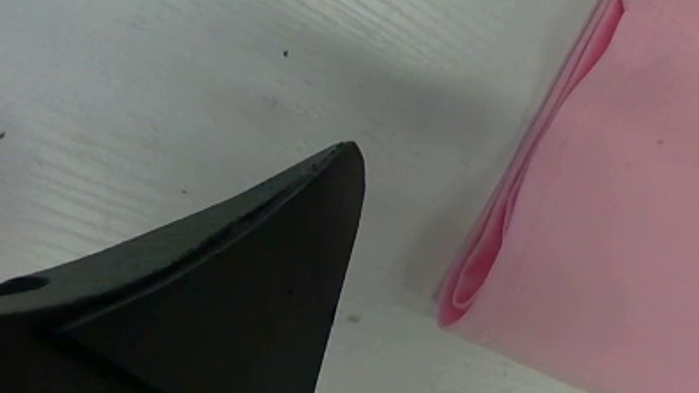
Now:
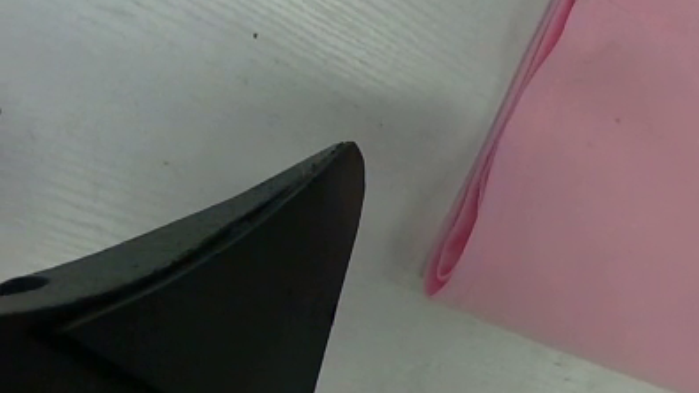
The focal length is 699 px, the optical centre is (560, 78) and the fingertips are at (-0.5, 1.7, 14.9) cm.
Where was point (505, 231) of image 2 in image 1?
[532, 258]
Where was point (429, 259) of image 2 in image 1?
[444, 283]
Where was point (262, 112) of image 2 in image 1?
[289, 137]
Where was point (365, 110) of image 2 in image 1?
[398, 135]
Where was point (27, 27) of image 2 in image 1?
[34, 41]
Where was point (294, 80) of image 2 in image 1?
[326, 104]
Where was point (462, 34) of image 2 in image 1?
[508, 53]
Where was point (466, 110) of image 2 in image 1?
[501, 130]
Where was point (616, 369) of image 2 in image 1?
out of view
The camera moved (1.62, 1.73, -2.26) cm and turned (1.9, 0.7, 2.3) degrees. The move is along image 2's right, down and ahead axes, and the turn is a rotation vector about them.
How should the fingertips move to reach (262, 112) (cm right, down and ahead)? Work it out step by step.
Match in image 1: (289, 137)
Lens distortion: small
Without the rotation = (289, 137) rotated by (-1.9, -0.7, -2.3) degrees = (281, 172)
Parallax in y = 172 - 112 = 60 px
Pixels from centre = 172 - 78 = 94 px
Depth = (focal length * move down - pixels from centre * move ahead) / parallax = (699 * 1.73 - 94 * (-2.26)) / 60 = (1209.27 - (-212.44)) / 60 = 1421.71 / 60 = 23.7 cm
Right of the camera = (x - centre x) * depth / focal length = (262 - 560) * 23.7 / 699 = -10.1 cm
Down from the camera = (y - centre y) * depth / focal length = (112 - 78) * 23.7 / 699 = 1.2 cm
From the fingertips = (right, down, depth) - fingertips = (-10.1, 1.2, 23.7) - (-0.5, 1.7, 14.9) = (-9.6, -0.5, 8.8) cm
Is that point where the fingertips would close? no
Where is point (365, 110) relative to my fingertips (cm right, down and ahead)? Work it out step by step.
Match in image 1: (398, 135)
Lens distortion: small
Without the rotation = (398, 135) rotated by (-1.9, -0.7, -2.3) degrees = (391, 165)
Parallax in y = 165 - 110 = 55 px
Pixels from centre = 165 - 78 = 87 px
Depth = (focal length * move down - pixels from centre * move ahead) / parallax = (699 * 1.73 - 87 * (-2.26)) / 55 = (1209.27 - (-196.62)) / 55 = 1405.89 / 55 = 25.6 cm
Right of the camera = (x - centre x) * depth / focal length = (365 - 560) * 25.6 / 699 = -7.1 cm
Down from the camera = (y - centre y) * depth / focal length = (110 - 78) * 25.6 / 699 = 1.2 cm
From the fingertips = (right, down, depth) - fingertips = (-7.1, 1.2, 25.6) - (-0.5, 1.7, 14.9) = (-6.6, -0.5, 10.7) cm
Is that point where the fingertips would close? no
